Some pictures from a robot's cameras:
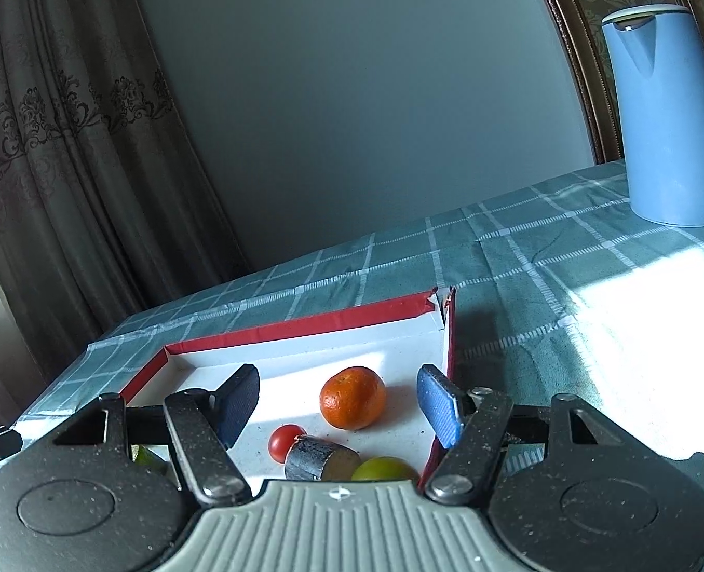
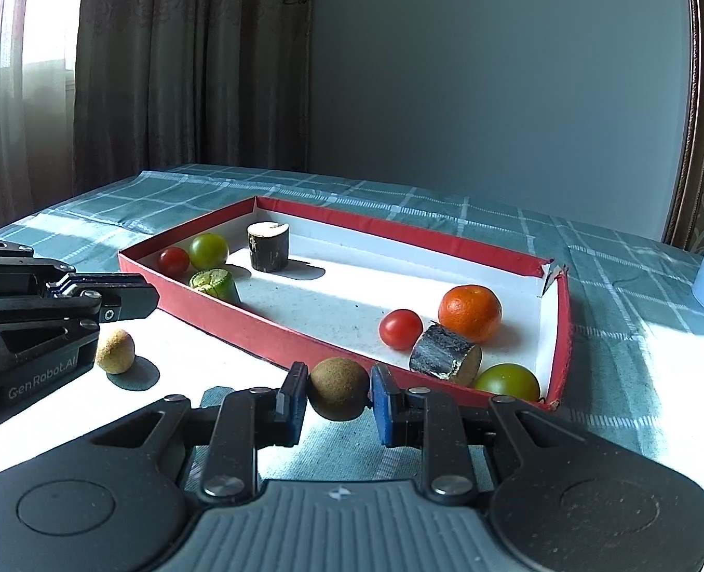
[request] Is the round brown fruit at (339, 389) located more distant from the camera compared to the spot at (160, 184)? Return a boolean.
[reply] false
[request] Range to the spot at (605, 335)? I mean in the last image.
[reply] 10.7 inches
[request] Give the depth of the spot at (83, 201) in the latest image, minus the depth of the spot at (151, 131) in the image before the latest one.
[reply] -25.0 inches
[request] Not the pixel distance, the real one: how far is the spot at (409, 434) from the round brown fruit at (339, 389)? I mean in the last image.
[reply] 1.5 inches
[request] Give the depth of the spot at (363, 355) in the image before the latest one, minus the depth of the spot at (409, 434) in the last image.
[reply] 8.9 inches
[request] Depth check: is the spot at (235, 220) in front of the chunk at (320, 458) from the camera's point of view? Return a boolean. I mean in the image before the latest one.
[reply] false
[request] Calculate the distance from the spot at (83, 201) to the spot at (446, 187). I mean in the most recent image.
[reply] 39.0 inches
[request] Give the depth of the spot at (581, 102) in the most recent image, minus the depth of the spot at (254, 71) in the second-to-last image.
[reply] -9.7 inches
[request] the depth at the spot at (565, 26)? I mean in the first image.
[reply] 25.2 inches
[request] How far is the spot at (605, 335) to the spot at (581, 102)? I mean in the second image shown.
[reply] 34.4 inches
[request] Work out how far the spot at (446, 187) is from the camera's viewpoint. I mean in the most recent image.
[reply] 45.7 inches
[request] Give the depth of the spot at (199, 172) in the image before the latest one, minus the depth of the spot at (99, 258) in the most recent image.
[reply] 38.1 inches
